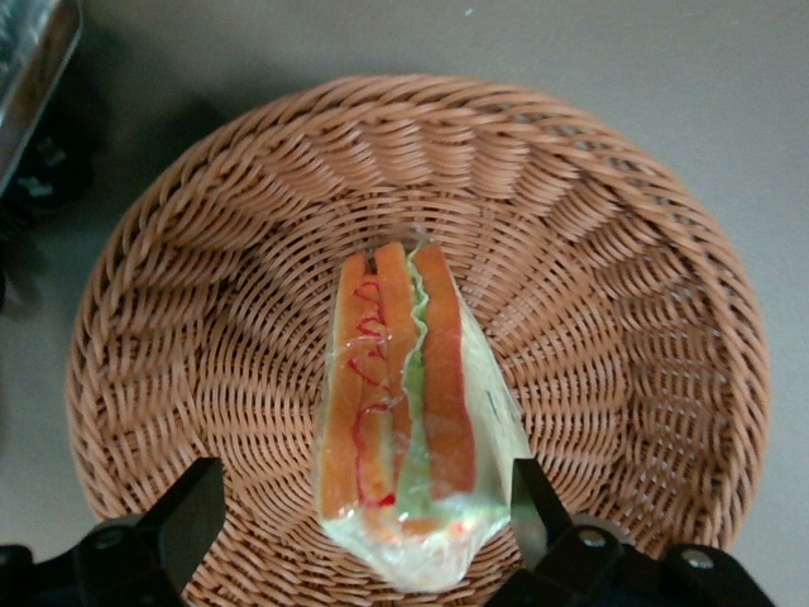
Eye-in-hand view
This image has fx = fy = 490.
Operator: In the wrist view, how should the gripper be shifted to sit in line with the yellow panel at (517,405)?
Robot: The camera can't see the yellow panel from here.
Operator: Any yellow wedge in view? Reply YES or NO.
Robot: NO
